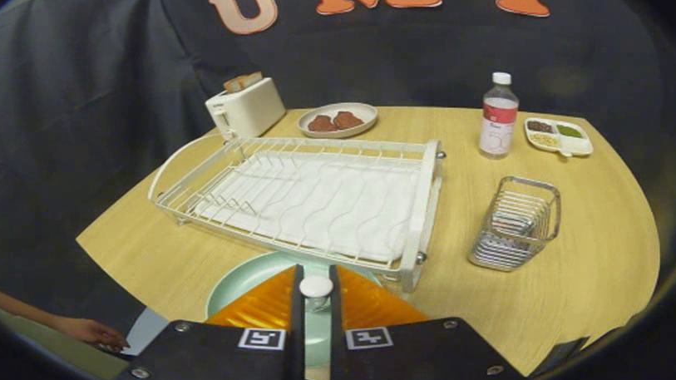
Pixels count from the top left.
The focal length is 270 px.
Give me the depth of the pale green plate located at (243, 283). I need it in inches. Estimated at 12.7 inches.
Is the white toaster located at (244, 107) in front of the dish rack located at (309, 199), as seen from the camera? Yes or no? no
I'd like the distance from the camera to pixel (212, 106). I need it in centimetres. Estimated at 59.3 centimetres.
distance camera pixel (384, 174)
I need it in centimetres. About 44.2 centimetres.
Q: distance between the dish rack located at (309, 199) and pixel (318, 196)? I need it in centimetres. My estimate is 1.5 centimetres.
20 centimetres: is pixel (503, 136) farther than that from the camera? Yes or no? yes
